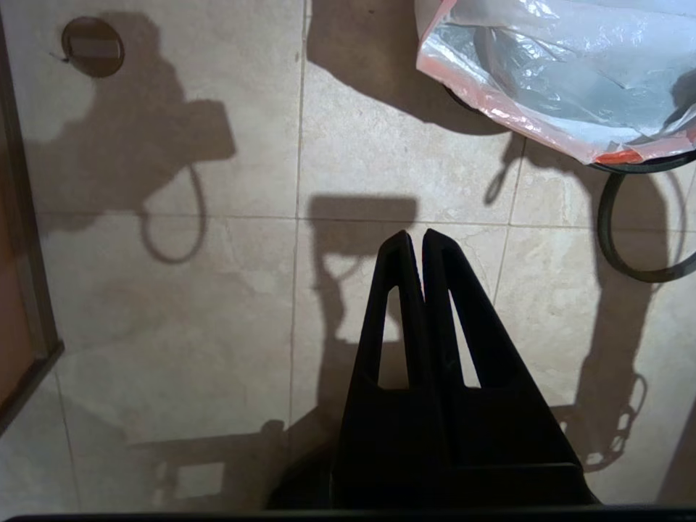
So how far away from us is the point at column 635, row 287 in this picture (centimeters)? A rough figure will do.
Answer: roughly 75 centimeters
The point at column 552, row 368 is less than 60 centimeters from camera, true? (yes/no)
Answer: no
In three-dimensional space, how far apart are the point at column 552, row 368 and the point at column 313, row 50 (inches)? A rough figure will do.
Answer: roughly 24 inches
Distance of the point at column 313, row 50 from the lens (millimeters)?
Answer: roughly 557 millimeters
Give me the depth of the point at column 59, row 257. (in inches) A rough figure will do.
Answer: roughly 23 inches
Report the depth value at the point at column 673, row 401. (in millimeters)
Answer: roughly 858 millimeters
